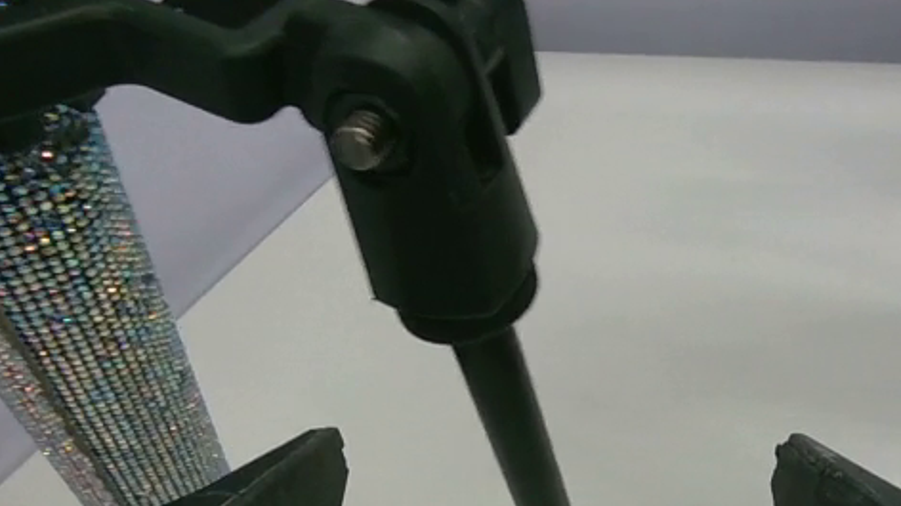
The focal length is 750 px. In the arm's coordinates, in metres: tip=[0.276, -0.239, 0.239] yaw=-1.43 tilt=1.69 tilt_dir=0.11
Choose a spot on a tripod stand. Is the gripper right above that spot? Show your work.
Tripod stand: pixel (417, 84)
Going straight down, the gripper lands at: (552, 454)
Error right in the picture: about 0.006 m (as if seen from straight overhead; perspective puts the point's pixel left of the landing spot)
Error up in the picture: about -0.021 m (as if seen from straight overhead; perspective puts the point's pixel above the landing spot)
Picture right, in the arm's axes = (cos(yaw), sin(yaw)) = (cos(-1.43), sin(-1.43)) = (0.140, -0.990)
Picture up, in the arm's axes = (-sin(yaw), cos(yaw)) = (0.990, 0.140)
Move = error right * picture right + error up * picture up = 0.006 * (0.140, -0.990) + (-0.021) * (0.990, 0.140) = (-0.020, -0.009) m
Goal = tip + move = (0.276, -0.239) + (-0.020, -0.009) = (0.256, -0.248) m
Length of the move = sqrt((-0.020)^2 + (-0.009)^2) = 0.022 m
Lined up (within 0.02 m)? 0.022 >= 0.02, so no
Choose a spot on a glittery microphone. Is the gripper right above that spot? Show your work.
Glittery microphone: pixel (44, 285)
Going straight down, the gripper lands at: (552, 454)
Error right in the picture: about -0.081 m
Error up in the picture: about 0.010 m
Picture right, in the arm's axes = (cos(yaw), sin(yaw)) = (cos(-1.43), sin(-1.43)) = (0.140, -0.990)
Picture up, in the arm's axes = (-sin(yaw), cos(yaw)) = (0.990, 0.140)
Move = error right * picture right + error up * picture up = -0.081 * (0.140, -0.990) + 0.010 * (0.990, 0.140) = (-0.001, 0.082) m
Goal = tip + move = (0.276, -0.239) + (-0.001, 0.082) = (0.275, -0.157) m
Length of the move = sqrt((-0.001)^2 + 0.082^2) = 0.082 m
Lined up (within 0.02 m)? 0.082 >= 0.02, so no
